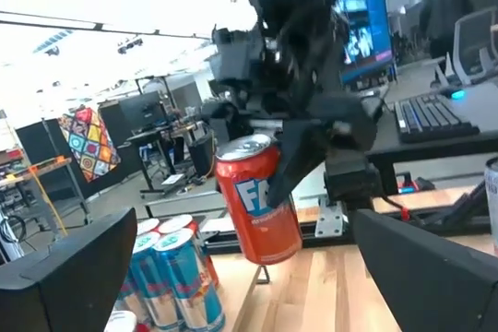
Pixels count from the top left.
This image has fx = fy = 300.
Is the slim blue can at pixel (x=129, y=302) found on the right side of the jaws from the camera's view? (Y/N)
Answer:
N
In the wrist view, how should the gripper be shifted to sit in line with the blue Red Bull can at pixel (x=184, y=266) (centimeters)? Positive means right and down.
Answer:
-5.2, 17.7
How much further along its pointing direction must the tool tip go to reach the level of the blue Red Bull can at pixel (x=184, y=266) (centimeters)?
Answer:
20.1
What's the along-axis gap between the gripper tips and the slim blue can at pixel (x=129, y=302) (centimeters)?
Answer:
23.0
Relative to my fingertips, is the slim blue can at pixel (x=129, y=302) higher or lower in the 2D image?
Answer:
lower
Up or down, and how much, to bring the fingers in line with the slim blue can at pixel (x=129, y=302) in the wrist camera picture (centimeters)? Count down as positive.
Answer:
26.4
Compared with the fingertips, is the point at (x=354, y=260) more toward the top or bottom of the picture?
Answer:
bottom
